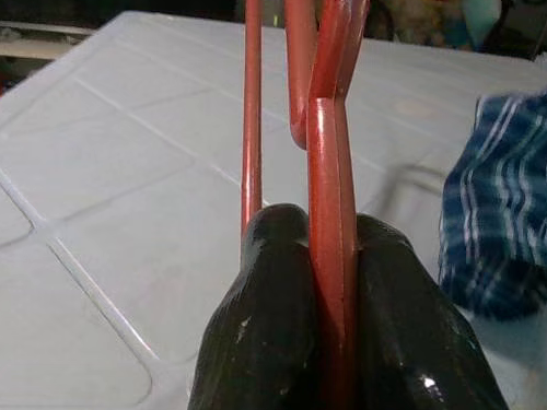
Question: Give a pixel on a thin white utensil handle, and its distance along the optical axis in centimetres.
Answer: thin white utensil handle not found

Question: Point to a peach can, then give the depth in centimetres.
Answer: not found

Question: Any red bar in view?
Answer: yes

